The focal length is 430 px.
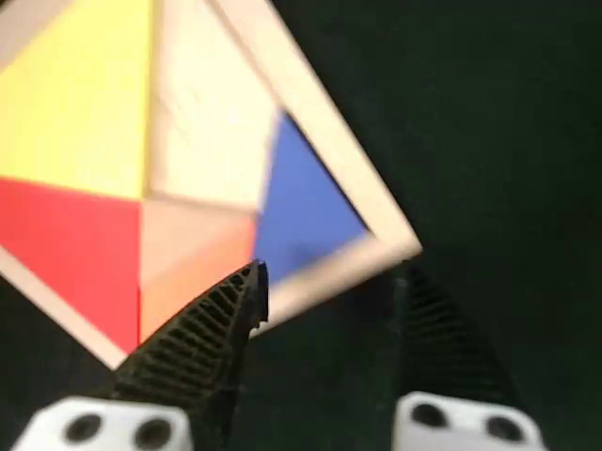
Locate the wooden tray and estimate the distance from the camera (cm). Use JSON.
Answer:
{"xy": [310, 99], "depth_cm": 13.0}

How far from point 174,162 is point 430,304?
0.297 feet

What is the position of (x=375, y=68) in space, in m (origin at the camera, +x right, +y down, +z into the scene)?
(0.024, -0.046, 0.131)

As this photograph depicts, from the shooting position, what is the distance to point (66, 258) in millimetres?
151

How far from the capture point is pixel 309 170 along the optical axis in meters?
0.14

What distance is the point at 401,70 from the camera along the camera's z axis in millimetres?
131

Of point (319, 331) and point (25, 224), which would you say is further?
point (319, 331)

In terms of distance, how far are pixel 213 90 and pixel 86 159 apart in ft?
0.15

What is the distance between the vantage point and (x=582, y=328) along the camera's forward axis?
17.3 centimetres

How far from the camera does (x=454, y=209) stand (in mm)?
150

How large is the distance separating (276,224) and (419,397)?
0.08 m

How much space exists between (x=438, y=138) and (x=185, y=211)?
8.8cm

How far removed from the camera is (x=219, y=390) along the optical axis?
8.8 cm

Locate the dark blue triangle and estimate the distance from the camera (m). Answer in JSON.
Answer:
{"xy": [306, 206], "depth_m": 0.144}

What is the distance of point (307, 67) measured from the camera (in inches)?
5.04

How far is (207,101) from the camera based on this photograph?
0.13m

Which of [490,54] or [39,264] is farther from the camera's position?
[39,264]

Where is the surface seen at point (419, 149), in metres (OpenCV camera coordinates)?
(0.041, -0.023, 0.141)

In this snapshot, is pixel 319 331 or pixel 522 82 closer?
pixel 522 82
